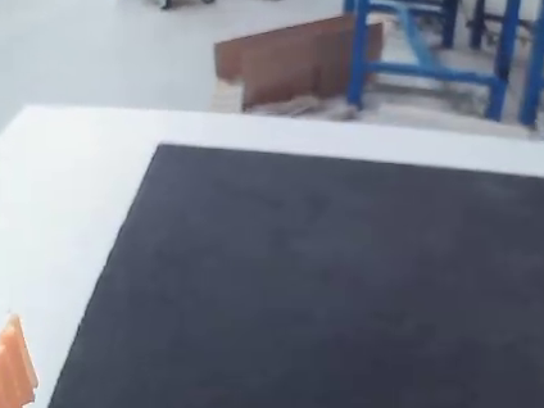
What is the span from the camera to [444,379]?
58.7cm

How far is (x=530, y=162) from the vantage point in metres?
1.000

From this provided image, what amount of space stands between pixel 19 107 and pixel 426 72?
1838 mm

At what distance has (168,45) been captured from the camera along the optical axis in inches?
149.01

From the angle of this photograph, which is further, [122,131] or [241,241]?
[122,131]

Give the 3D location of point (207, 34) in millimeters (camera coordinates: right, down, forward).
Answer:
(-383, -991, 4021)

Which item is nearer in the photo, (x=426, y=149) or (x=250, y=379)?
(x=250, y=379)

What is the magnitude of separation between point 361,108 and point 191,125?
209.9cm

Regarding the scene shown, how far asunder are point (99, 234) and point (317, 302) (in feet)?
0.839

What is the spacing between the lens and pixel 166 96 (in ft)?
10.216

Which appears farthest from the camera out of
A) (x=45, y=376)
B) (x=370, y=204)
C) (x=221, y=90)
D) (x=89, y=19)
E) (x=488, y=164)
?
(x=89, y=19)

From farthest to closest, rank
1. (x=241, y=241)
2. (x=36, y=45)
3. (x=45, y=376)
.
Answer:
(x=36, y=45) > (x=241, y=241) > (x=45, y=376)

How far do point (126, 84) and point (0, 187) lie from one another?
97.89 inches

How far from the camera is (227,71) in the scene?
291.9 centimetres

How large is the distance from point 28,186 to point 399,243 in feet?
1.504

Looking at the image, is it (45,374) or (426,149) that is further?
(426,149)

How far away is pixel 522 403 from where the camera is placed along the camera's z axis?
55.9cm

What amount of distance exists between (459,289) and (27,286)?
441 millimetres

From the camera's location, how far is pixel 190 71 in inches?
134.47

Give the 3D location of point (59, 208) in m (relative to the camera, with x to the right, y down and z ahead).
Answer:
(-0.252, 0.005, 0.804)

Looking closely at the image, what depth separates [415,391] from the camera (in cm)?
57.1

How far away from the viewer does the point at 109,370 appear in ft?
1.881

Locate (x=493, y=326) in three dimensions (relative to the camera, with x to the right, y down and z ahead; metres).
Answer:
(0.215, 0.119, 0.654)
